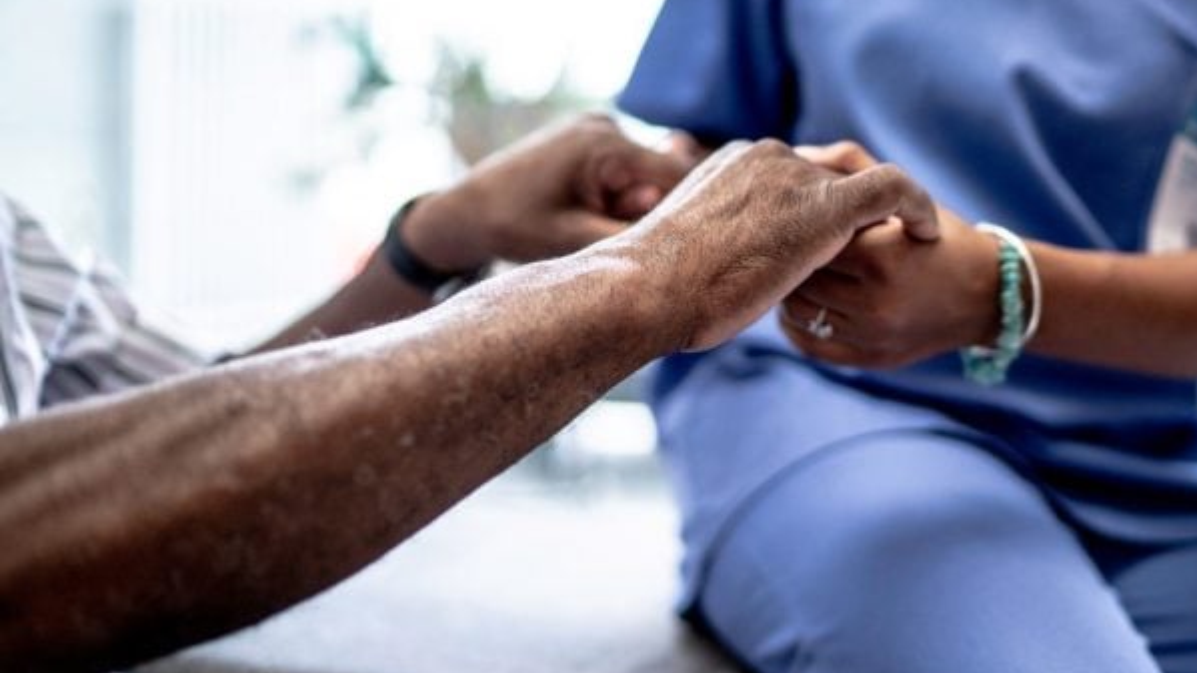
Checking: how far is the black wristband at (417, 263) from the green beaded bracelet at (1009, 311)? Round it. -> about 31 centimetres
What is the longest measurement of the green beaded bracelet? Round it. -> about 7 centimetres
